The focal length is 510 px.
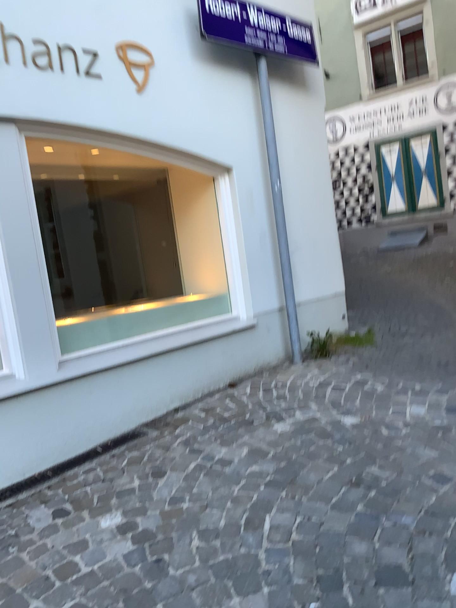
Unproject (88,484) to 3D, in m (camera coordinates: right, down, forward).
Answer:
(-0.67, 0.90, 2.43)

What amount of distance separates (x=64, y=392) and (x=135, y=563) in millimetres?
1208

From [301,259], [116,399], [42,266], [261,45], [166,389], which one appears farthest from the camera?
[301,259]

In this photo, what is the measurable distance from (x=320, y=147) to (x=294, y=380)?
2.26 m

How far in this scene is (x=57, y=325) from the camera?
288cm

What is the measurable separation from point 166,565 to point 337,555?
0.60 metres

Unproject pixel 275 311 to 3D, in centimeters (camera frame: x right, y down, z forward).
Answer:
(38, 11, 398)

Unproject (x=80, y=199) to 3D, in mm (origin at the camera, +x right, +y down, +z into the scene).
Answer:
(-1094, -733, 3789)

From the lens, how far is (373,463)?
7.40 ft

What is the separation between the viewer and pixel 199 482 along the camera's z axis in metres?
2.29

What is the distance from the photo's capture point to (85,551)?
1.94 metres

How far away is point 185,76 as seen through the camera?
3.45 m

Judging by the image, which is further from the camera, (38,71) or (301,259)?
(301,259)

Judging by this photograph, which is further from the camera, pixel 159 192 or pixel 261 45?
pixel 159 192

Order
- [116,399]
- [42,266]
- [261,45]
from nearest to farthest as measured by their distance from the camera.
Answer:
[42,266] < [116,399] < [261,45]

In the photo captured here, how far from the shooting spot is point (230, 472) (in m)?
2.34

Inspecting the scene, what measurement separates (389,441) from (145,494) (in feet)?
3.86

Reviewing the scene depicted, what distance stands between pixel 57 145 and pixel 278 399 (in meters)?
2.00

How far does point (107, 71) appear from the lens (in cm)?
302

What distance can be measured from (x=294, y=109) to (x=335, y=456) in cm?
300

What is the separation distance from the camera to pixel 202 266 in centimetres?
402

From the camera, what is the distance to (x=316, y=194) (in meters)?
4.40

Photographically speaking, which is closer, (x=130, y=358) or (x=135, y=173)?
(x=130, y=358)
